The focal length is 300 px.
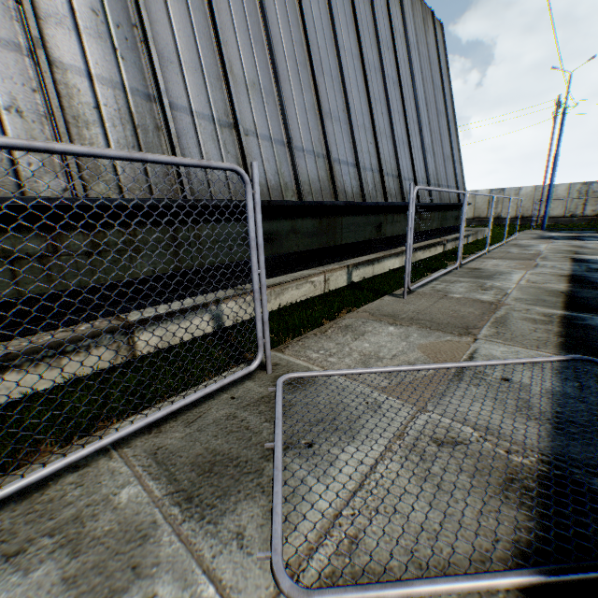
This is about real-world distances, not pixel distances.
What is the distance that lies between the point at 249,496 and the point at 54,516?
1183 millimetres

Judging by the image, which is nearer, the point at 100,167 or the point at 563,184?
the point at 100,167

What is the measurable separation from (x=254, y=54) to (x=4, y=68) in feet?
14.8

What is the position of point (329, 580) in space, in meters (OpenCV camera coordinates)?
(0.15, 1.37, 1.46)

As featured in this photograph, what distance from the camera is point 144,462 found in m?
2.22

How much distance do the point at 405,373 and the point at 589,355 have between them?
2.27 m

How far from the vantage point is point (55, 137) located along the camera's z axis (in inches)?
148

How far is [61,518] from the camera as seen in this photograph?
1.82 m

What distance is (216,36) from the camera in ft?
18.3

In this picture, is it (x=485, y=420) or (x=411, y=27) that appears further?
(x=411, y=27)

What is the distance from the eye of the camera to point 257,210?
293cm

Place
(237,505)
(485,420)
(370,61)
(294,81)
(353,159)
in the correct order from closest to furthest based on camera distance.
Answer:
(237,505)
(485,420)
(294,81)
(353,159)
(370,61)

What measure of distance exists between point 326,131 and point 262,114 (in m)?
2.11

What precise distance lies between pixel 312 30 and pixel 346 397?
9.38 meters

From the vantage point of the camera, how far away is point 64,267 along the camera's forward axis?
3865mm

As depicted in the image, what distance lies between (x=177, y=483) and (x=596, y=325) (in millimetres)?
5773

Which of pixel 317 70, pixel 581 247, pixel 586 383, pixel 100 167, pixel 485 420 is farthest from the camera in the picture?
pixel 581 247

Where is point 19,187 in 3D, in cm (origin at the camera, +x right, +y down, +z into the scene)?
(-326, -130, 349)

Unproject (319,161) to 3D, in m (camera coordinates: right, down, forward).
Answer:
(0.51, -3.51, 7.62)

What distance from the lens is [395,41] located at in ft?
37.3

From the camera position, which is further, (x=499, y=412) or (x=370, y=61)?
(x=370, y=61)

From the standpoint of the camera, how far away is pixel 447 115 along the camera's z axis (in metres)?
15.7

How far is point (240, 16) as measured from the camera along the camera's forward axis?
20.0 ft
